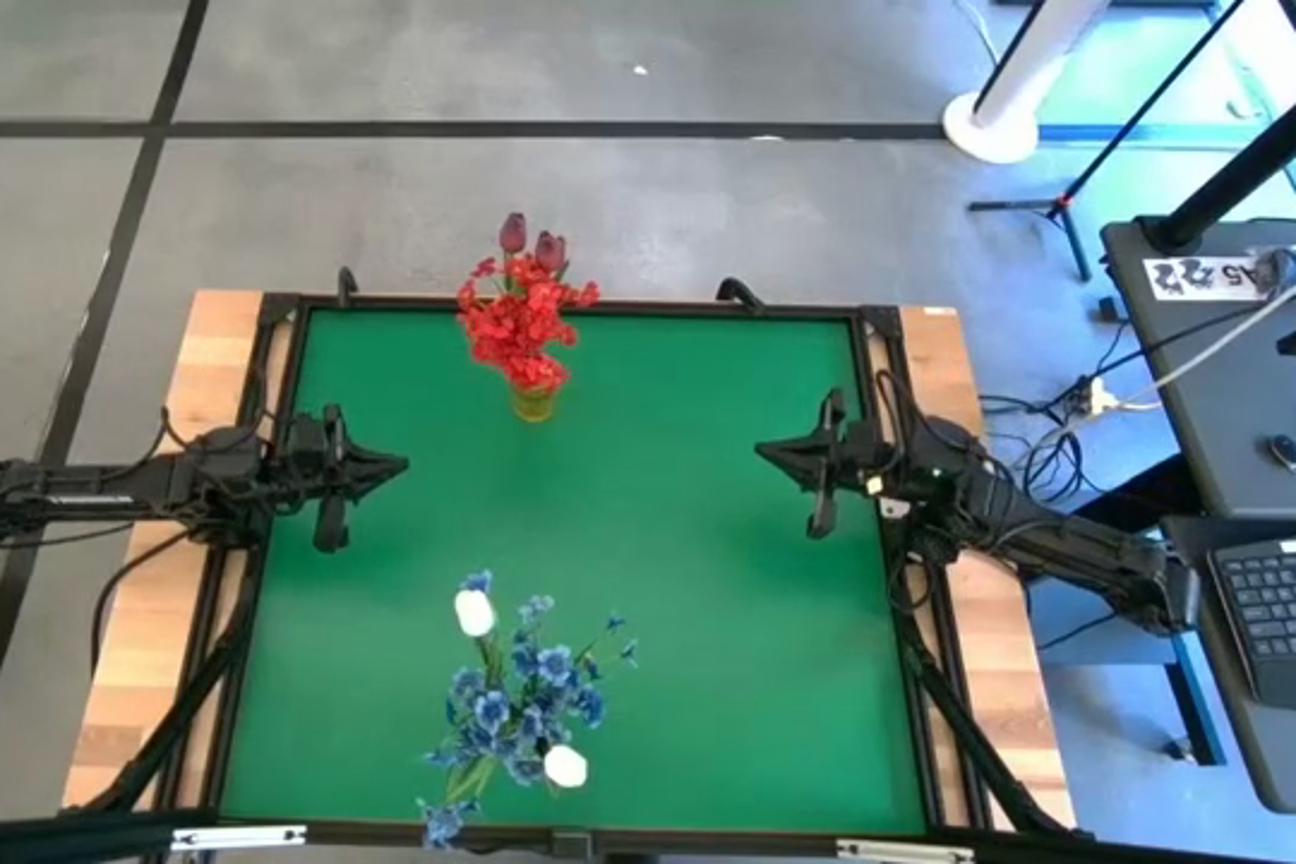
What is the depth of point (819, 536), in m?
0.882
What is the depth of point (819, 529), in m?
0.861
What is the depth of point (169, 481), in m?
0.864
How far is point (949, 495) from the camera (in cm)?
84.3
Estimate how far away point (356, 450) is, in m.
0.911
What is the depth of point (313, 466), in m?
0.857
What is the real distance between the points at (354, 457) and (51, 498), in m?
0.335
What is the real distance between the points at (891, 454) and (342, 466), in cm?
64.7
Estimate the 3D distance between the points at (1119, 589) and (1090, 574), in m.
0.033
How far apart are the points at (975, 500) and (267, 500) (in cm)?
80.5
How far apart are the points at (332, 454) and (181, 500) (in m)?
0.170
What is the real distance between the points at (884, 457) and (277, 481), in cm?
69.9
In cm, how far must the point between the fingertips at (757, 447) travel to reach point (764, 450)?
1.1
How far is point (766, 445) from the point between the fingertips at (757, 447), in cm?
1.2
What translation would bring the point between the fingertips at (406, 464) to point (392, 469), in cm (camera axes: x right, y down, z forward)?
-1.4, 0.5, -1.5
